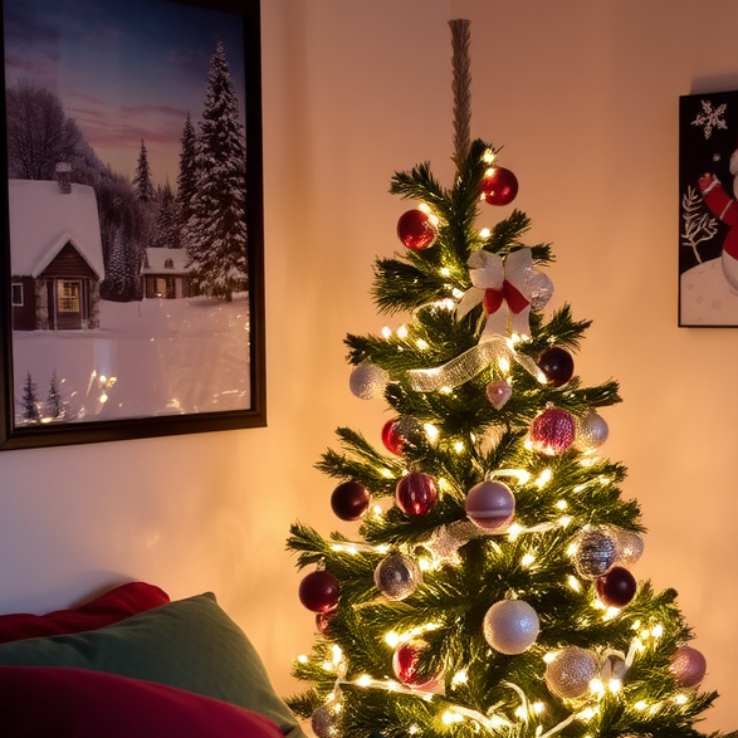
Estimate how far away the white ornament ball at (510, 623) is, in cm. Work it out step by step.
Endpoints: (482, 626), (539, 626)
Real span ≈ 10.6 cm
Span in the image = 539 − 482 = 57 px
Focal length ≈ 1530 px
Distance = focal length × real span / span in the image = 1530 × 10.6 / 57 = 284.5 cm
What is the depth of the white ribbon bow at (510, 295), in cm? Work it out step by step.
Endpoints: (463, 295), (551, 295)
Real span ≈ 17.4 cm
Span in the image = 551 − 463 = 88 px
Distance = focal length × real span / span in the image = 1530 × 17.4 / 88 = 302.5 cm
